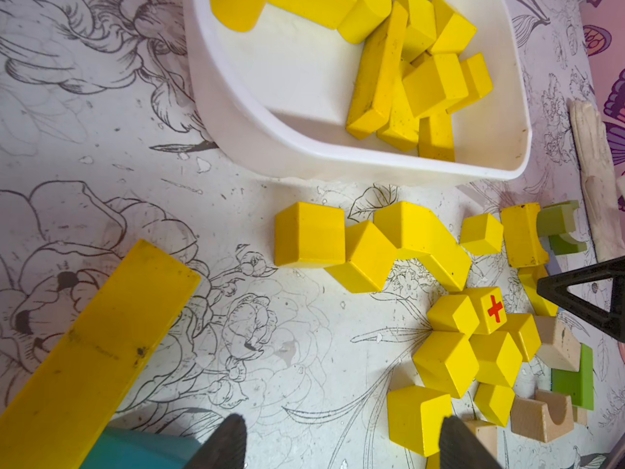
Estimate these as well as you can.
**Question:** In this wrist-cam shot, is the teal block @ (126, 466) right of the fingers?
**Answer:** no

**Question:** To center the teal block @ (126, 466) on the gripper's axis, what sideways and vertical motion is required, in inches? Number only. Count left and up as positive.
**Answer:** (3.3, -1.4)

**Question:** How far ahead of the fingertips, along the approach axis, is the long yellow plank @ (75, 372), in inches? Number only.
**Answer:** 1.0

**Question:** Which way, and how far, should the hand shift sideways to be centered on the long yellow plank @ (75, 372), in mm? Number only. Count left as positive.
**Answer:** 99

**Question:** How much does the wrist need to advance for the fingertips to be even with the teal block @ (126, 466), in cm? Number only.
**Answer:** 1.3

